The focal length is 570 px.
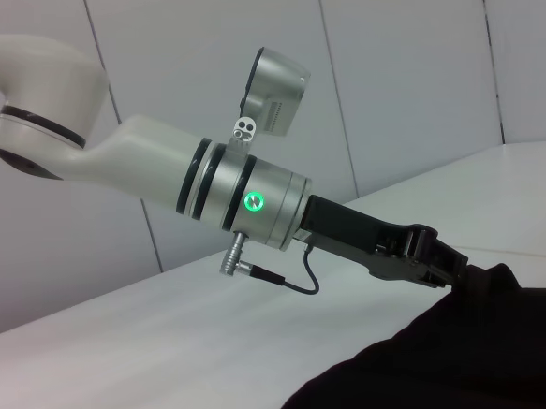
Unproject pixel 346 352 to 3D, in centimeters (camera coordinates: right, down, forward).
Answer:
(5.8, 11.5, 44.2)

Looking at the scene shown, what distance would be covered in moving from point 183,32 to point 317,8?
248 millimetres

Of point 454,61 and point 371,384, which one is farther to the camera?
point 454,61

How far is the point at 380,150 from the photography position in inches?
42.14

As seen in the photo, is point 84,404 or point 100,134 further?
point 100,134

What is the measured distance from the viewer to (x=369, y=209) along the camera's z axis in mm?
926

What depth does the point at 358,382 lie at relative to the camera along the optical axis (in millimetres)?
384

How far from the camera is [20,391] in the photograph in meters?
0.52

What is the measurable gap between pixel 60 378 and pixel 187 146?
276 millimetres

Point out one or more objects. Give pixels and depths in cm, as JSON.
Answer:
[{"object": "shirt", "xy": [467, 352], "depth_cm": 37.5}]

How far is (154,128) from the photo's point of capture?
0.40 meters

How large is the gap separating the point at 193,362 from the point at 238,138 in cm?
20.8

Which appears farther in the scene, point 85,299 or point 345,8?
point 345,8

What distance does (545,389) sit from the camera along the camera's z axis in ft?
1.07

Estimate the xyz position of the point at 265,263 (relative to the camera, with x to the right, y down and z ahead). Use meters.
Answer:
(-0.010, 0.078, 0.751)

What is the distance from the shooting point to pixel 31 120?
386 mm

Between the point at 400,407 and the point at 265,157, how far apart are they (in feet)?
2.13

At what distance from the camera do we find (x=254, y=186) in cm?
39.5
